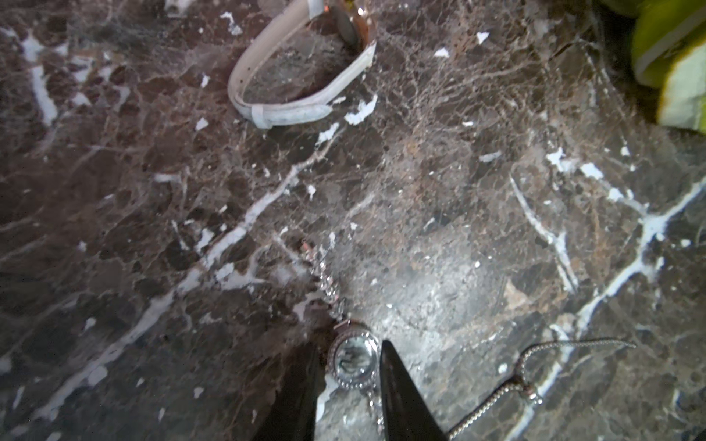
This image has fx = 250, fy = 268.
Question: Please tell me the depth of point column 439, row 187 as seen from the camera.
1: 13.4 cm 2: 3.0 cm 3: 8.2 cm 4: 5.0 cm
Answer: 1: 13.4 cm

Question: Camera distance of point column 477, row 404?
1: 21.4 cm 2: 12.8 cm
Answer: 2: 12.8 cm

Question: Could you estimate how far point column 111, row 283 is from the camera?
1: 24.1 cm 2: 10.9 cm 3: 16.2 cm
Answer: 2: 10.9 cm

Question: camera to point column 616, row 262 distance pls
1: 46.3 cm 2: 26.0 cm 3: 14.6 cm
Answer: 3: 14.6 cm

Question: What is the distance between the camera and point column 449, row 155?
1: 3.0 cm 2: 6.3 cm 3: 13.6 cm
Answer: 3: 13.6 cm

